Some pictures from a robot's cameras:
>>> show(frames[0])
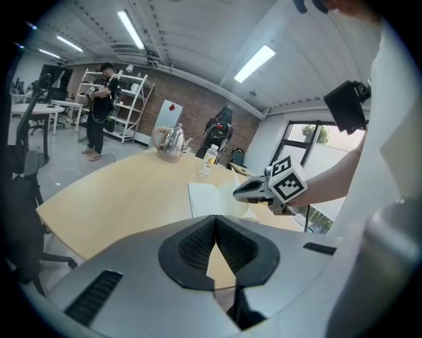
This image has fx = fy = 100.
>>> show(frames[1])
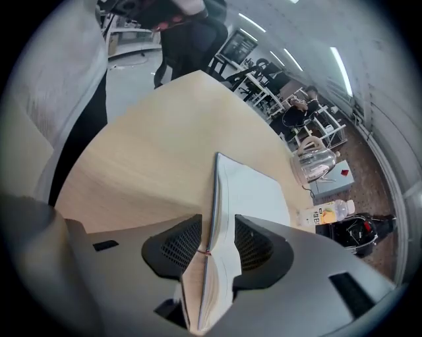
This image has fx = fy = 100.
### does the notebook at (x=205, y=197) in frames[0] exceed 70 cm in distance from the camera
nope

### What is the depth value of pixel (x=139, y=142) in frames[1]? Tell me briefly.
11.1 cm, roughly.

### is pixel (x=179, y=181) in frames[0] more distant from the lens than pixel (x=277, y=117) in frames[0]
nope

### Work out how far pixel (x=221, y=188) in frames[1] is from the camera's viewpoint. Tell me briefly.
14.7 cm, roughly.

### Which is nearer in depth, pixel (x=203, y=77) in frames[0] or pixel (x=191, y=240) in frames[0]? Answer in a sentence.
Pixel (x=191, y=240) in frames[0] sits closer.

